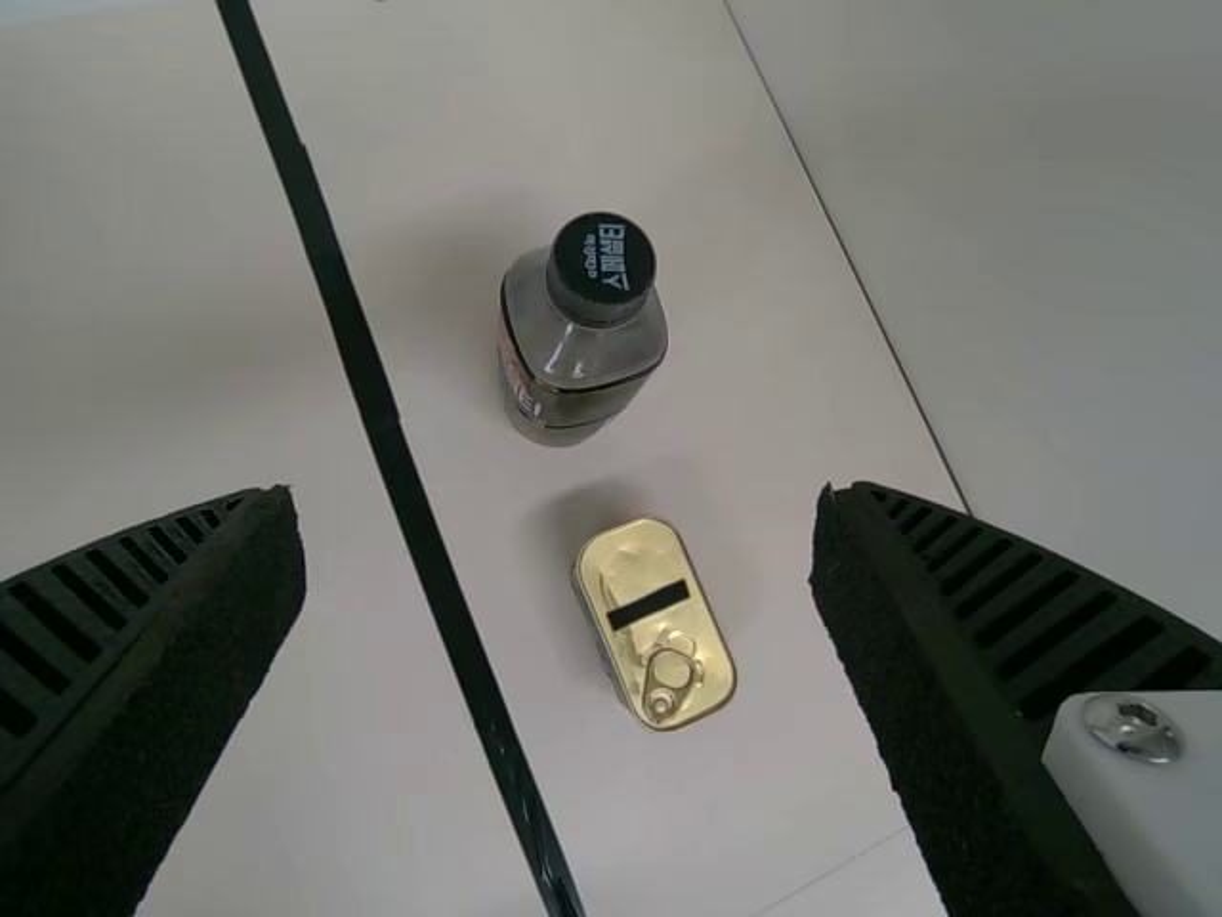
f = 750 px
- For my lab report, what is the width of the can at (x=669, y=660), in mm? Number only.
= 57
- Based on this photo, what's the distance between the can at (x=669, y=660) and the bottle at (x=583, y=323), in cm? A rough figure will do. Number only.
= 17
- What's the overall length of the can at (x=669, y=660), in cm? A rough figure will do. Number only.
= 10
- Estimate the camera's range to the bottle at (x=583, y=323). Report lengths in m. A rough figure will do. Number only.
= 0.28
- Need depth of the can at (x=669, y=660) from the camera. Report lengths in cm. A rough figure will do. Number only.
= 36
